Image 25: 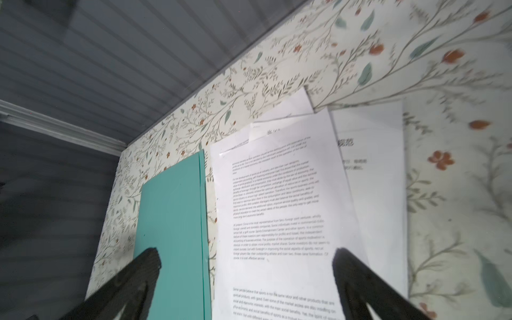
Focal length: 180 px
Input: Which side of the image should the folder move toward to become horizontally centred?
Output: right
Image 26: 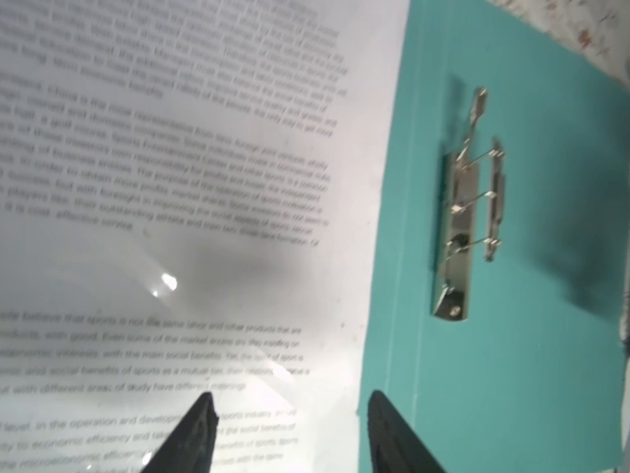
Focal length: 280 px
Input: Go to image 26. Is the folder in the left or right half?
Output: right
